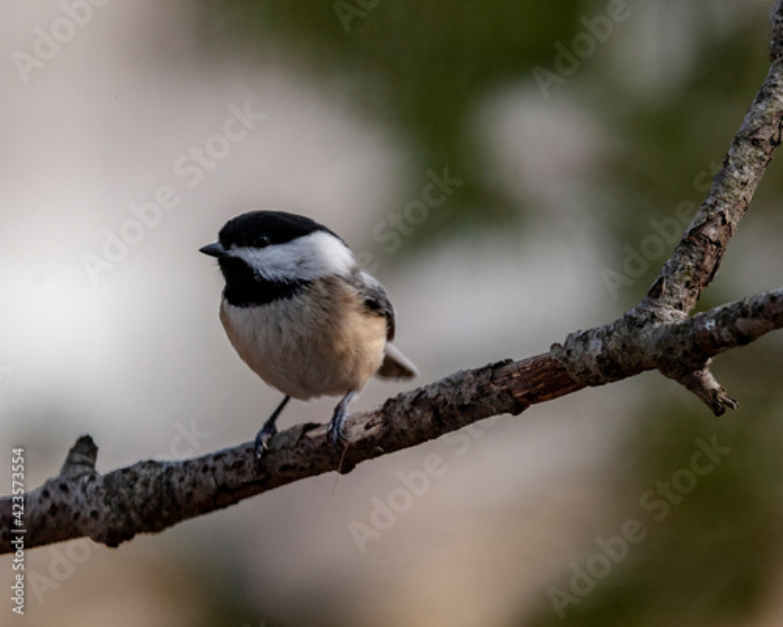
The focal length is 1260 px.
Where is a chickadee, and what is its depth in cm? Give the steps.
Position in the image: (304, 312)
Edge pixels: (241, 215), (345, 438)
Apparent size = √((345 - 241)² + (438 - 215)²) = 246 px
Actual size ≈ 8.6 cm
Distance from the camera = focal length · actual size / apparent size = 1260 · 8.6 / 246 = 44.0 cm
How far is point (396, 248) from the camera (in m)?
0.392
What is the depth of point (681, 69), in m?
0.376
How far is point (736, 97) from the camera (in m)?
0.375
